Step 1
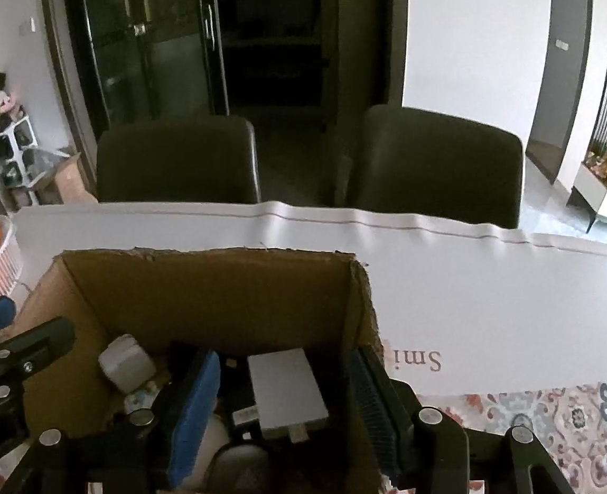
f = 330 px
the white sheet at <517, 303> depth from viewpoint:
35.6 cm
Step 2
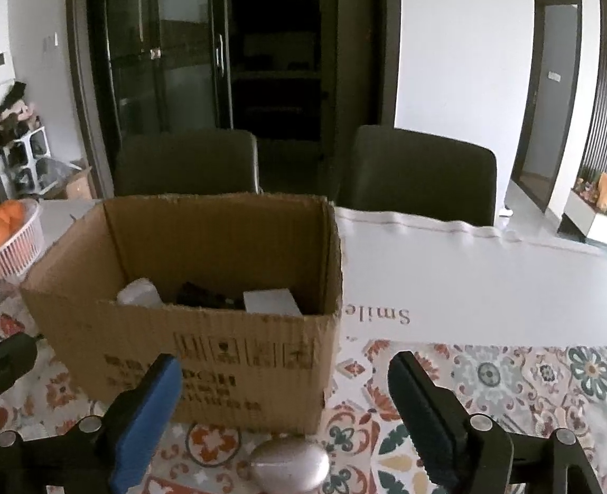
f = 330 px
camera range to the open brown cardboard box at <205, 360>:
18.5 cm
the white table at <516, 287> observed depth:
41.7 cm
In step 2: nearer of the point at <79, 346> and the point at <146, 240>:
The point at <79, 346>
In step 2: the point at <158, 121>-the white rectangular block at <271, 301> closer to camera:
The white rectangular block at <271, 301>
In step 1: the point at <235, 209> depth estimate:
50.7 cm
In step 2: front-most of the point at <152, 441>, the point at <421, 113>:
The point at <152, 441>
